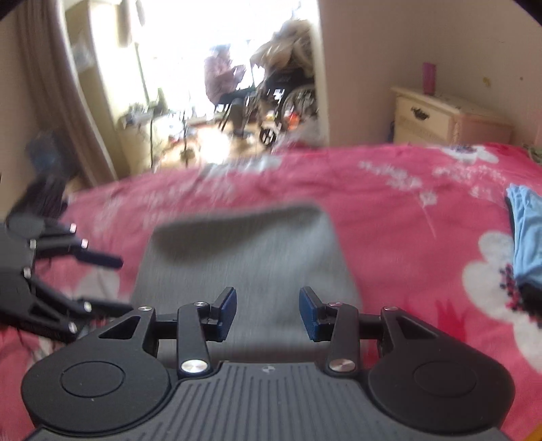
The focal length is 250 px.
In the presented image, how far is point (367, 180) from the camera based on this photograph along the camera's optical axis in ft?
1.419

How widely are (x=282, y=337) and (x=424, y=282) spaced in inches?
7.39

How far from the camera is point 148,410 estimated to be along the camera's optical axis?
1.58 inches

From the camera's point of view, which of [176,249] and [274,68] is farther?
[274,68]

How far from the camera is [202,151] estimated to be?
2.146 m

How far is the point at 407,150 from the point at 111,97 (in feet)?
6.324

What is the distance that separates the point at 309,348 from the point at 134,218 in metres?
0.404

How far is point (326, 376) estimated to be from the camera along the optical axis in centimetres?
5.4

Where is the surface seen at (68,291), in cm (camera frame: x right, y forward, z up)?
(-32.8, 30.8, -9.5)

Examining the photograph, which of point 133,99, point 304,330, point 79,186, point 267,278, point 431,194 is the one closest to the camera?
point 304,330

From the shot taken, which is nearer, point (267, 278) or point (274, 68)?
point (267, 278)

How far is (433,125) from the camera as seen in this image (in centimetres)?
82.1

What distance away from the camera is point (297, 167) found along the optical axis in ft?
1.651

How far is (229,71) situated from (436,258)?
2.689 m

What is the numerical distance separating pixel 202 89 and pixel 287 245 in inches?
116.02

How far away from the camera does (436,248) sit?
0.290 metres

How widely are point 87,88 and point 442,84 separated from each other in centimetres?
227.9

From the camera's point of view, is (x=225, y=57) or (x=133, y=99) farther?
(x=225, y=57)

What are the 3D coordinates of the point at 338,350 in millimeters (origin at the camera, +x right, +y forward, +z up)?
(20, 66, -34)

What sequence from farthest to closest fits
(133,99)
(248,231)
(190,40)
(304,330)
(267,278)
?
1. (190,40)
2. (133,99)
3. (248,231)
4. (267,278)
5. (304,330)

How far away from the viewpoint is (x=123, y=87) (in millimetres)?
1555

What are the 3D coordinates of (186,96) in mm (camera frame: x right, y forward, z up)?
(-999, 2600, 1645)

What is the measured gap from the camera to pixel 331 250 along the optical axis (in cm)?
24.6
